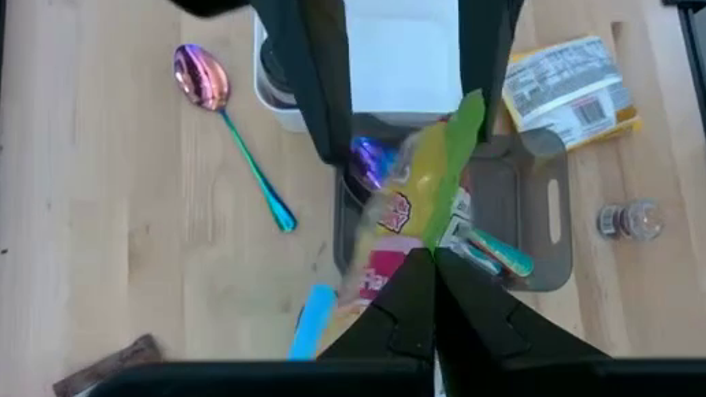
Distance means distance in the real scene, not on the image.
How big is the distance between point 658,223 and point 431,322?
41.4 centimetres

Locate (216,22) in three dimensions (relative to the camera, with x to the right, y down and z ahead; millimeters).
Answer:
(-136, -177, 449)

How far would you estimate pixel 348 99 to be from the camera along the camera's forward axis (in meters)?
0.133

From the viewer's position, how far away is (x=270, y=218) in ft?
1.390

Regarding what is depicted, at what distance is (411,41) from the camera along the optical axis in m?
0.453

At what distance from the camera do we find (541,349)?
0.191 feet

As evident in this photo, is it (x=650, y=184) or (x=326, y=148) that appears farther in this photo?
(x=650, y=184)

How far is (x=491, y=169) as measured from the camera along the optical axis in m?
0.443

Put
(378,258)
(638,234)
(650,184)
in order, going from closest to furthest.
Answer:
1. (378,258)
2. (638,234)
3. (650,184)

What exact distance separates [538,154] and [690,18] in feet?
0.970

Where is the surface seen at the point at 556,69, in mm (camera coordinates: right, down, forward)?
(206, -131, 431)

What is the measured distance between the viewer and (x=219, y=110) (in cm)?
43.3

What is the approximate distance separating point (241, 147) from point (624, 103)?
38.6 centimetres

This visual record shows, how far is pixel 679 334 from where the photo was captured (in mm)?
428

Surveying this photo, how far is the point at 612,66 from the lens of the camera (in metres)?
0.433

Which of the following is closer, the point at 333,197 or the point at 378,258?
the point at 378,258

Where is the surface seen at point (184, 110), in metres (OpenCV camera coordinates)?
(-0.161, -0.085, 0.434)

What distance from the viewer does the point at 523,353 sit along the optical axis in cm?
5.7

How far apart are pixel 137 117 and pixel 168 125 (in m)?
0.030

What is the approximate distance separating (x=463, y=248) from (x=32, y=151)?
406mm

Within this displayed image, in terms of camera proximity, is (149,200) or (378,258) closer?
(378,258)

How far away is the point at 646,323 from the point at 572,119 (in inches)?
8.64

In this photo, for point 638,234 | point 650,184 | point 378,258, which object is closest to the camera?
point 378,258
